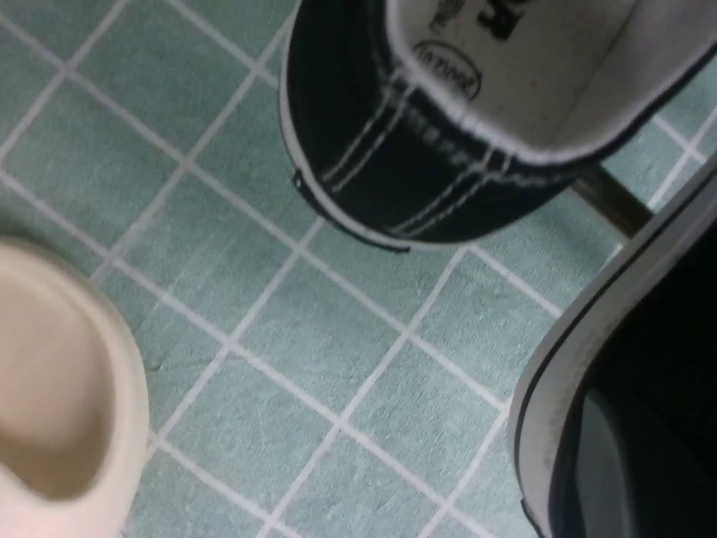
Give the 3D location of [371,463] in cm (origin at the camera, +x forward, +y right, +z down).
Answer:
(24.1, 0.5, 6.9)

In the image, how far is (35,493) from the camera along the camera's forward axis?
18.7 centimetres

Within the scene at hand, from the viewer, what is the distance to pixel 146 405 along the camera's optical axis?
8.57 inches

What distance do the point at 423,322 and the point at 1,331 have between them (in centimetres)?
13.8

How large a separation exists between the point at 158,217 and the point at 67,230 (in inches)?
1.17

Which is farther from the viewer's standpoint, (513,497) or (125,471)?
(513,497)

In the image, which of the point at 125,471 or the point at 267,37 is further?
the point at 267,37

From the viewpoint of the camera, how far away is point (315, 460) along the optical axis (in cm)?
23.8

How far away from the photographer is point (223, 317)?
233mm

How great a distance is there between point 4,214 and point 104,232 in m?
0.03

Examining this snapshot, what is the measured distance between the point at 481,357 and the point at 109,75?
0.16m

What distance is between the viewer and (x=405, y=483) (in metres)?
0.24

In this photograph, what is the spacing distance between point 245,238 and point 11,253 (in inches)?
2.84

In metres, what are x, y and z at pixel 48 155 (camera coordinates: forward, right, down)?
(0.226, -0.103, -0.038)

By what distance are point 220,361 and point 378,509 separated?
7.7 cm

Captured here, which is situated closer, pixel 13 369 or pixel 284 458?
pixel 13 369

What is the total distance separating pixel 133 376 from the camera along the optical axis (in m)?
0.21

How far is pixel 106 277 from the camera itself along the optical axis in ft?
0.74

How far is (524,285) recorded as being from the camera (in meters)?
0.25

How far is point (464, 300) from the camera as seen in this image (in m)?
0.25

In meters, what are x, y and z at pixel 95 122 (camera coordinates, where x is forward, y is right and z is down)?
(0.228, -0.088, -0.049)
